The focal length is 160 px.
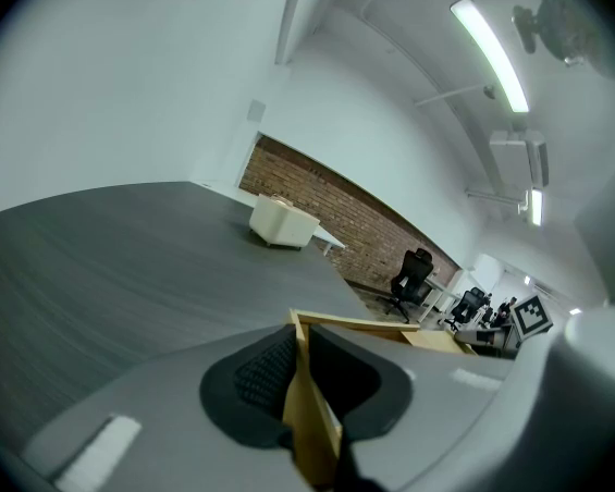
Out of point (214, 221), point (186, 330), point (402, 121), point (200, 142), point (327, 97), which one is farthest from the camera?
point (402, 121)

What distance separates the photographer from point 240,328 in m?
0.180

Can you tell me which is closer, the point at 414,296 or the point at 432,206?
the point at 414,296

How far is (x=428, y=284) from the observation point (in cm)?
237.3

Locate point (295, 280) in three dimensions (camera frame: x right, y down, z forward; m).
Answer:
(-0.027, 0.078, 0.370)

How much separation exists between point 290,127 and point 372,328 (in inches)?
79.26

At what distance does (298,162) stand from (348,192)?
30.53 inches

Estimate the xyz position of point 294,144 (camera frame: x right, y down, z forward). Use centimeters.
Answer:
(-13.9, -113.8, 167.2)

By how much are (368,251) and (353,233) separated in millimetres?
461

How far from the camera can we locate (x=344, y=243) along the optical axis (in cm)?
241.9

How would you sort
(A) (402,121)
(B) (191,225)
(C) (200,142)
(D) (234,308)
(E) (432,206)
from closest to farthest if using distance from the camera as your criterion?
(D) (234,308) → (B) (191,225) → (C) (200,142) → (A) (402,121) → (E) (432,206)

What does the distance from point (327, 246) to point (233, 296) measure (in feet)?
3.611

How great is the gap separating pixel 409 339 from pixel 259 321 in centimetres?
19.9

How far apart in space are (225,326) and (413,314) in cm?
348.7

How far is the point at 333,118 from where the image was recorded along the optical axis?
1.649 meters

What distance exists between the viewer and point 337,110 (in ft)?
5.325

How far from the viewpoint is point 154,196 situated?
1.265 ft

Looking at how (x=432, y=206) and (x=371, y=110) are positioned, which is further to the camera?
(x=432, y=206)

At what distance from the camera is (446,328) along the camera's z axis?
2.825 metres

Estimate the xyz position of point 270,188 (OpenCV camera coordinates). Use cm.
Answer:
(-44.0, -68.8, 189.2)

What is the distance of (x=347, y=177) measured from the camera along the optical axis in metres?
1.958

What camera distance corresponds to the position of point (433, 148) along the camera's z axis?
208.7 centimetres

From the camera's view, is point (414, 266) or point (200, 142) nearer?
point (200, 142)
